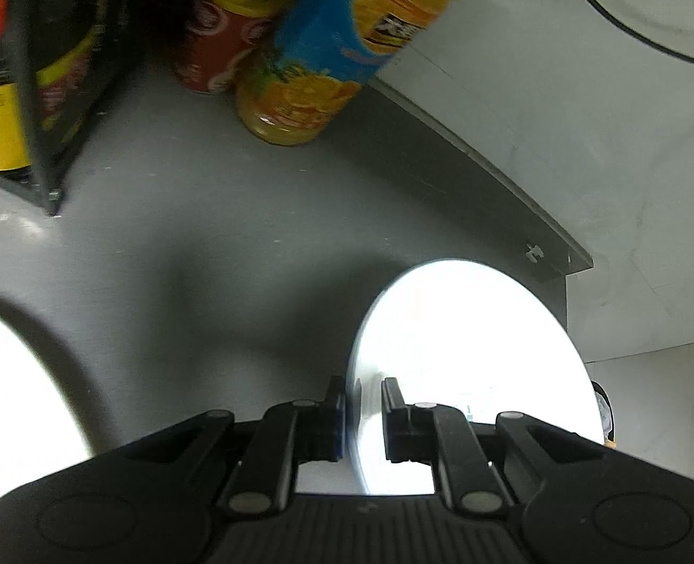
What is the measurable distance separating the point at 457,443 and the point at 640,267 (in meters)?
0.592

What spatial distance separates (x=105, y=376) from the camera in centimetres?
20.7

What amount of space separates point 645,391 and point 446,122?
837 mm

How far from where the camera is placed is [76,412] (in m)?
0.190

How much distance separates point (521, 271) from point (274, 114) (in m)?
0.363

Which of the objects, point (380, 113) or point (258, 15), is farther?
point (380, 113)

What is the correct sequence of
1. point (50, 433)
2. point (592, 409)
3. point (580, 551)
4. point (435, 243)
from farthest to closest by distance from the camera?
point (435, 243) → point (592, 409) → point (50, 433) → point (580, 551)

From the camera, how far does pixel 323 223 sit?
325mm

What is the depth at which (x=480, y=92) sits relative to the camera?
32.0 cm

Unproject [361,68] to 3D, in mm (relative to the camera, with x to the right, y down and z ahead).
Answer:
(8, -139, 231)

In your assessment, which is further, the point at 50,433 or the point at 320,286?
the point at 320,286

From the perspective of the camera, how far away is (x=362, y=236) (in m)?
0.345

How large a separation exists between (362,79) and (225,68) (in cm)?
10.9

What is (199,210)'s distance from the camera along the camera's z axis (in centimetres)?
26.8

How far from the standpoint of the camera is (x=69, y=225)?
0.697 ft

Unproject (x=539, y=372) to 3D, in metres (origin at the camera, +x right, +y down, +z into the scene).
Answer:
(0.109, 0.051, 0.202)

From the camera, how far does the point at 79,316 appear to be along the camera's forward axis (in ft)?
0.675

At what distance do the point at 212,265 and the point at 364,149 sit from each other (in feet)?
0.635

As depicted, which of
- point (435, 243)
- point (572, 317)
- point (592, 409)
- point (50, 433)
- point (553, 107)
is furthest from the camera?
point (572, 317)

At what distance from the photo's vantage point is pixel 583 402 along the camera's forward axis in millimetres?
198

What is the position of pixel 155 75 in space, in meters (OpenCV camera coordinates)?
(-0.159, -0.171, 0.268)

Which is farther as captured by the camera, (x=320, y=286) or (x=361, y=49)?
(x=320, y=286)

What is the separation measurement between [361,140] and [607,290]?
498mm
